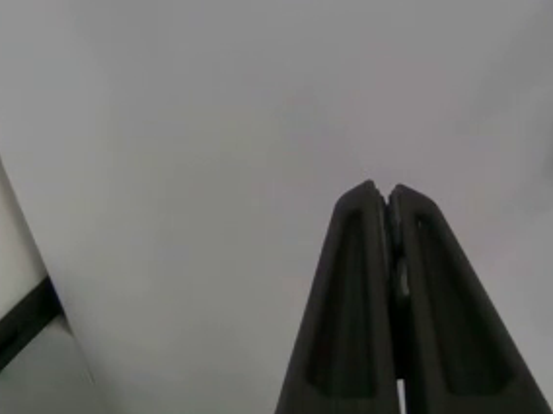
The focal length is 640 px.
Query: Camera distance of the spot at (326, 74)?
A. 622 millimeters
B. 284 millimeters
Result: B
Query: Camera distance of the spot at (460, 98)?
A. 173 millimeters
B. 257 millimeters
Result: B
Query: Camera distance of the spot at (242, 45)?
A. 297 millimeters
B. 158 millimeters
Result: A
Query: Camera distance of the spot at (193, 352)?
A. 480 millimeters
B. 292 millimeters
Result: A
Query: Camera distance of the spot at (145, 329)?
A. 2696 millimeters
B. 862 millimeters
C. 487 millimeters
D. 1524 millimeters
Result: C
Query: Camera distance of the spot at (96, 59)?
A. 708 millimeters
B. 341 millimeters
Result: B
